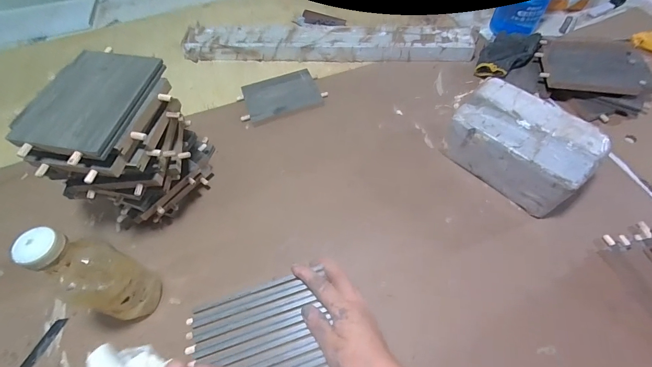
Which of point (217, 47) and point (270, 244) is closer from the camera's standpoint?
point (270, 244)

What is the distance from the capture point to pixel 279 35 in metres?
0.751

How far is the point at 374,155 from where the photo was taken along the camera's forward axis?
1.950 ft

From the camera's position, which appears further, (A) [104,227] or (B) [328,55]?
(B) [328,55]

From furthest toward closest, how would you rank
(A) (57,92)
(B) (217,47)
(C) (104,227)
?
(B) (217,47) > (C) (104,227) > (A) (57,92)

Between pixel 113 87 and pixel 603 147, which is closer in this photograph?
pixel 113 87

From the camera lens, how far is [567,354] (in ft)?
1.351

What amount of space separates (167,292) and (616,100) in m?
0.885

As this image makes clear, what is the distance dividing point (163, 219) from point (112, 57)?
0.873 feet

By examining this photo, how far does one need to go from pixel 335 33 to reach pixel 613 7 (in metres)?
0.735

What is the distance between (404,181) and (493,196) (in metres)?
0.150

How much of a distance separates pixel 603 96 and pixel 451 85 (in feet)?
0.943

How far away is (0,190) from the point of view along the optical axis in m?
0.593

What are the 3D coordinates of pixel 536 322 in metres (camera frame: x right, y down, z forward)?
(0.289, 0.191, 0.436)

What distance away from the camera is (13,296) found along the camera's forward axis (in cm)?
49.5

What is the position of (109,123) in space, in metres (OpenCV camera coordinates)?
(-0.244, -0.068, 0.359)

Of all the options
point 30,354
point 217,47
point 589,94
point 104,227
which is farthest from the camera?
point 217,47

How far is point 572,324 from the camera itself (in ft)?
1.404

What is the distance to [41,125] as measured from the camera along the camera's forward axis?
361 mm

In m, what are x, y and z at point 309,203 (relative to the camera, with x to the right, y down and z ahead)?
(-0.029, 0.034, 0.552)

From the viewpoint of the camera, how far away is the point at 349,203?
0.548 m

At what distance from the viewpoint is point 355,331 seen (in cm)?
30.7

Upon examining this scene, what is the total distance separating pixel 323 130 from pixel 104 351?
1.532ft
